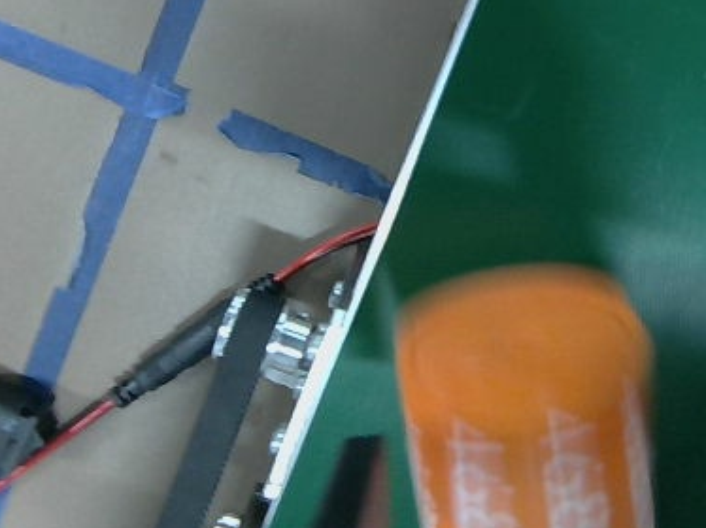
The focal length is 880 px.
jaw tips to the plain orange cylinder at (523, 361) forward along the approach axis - 1.3 centimeters
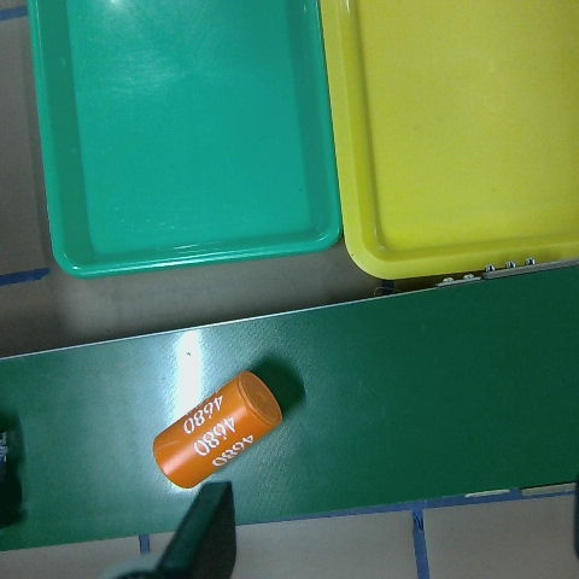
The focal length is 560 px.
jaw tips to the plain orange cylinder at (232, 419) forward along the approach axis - 22.6 centimeters
